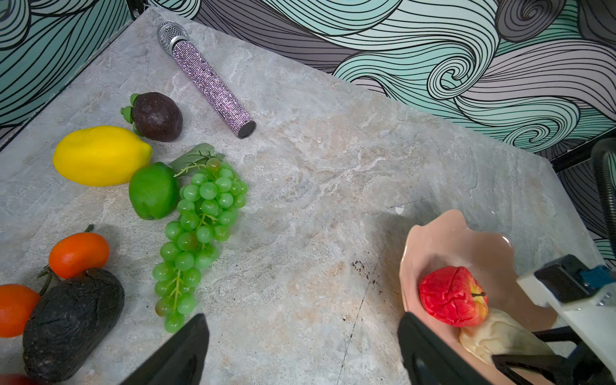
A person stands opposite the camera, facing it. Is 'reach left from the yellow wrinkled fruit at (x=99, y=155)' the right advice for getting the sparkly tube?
yes
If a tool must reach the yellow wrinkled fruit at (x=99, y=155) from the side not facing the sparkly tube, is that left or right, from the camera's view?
left
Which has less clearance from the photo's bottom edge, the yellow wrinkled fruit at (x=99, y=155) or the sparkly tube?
the yellow wrinkled fruit
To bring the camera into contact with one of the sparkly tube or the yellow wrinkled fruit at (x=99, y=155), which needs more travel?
the sparkly tube
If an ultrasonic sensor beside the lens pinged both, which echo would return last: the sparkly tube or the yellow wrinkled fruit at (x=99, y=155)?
the sparkly tube
